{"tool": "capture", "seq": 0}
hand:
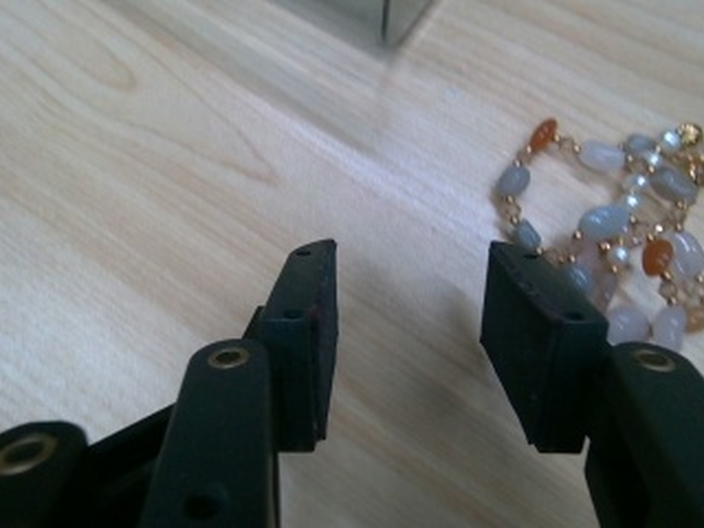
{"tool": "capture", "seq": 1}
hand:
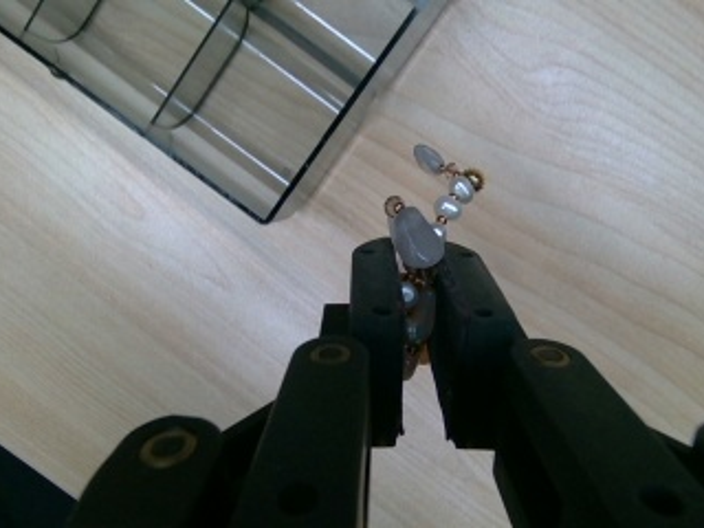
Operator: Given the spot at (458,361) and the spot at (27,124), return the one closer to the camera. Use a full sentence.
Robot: From the camera's viewpoint, the closer of the spot at (458,361) and the spot at (27,124) is the spot at (458,361).
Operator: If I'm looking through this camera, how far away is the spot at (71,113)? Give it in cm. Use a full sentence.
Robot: The spot at (71,113) lies at roughly 21.3 centimeters from the camera.
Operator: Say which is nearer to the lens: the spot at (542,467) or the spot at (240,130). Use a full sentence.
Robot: Looking at the spot at (542,467) and the spot at (240,130), the camera sits closer to the spot at (542,467).
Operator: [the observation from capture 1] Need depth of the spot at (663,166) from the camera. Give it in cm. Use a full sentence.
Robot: The z-distance from the camera to the spot at (663,166) is 19.2 centimeters.
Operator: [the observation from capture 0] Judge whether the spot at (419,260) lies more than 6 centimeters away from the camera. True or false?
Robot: True
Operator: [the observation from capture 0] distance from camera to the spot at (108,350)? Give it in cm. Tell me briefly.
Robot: The scene depth at the spot at (108,350) is 11.2 centimeters.
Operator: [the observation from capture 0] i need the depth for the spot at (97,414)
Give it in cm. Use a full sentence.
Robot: From where the picture was taken, the spot at (97,414) is about 10.9 centimeters away.
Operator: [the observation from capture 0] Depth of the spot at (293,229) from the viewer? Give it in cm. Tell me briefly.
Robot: The spot at (293,229) sits 12.0 centimeters from the camera.
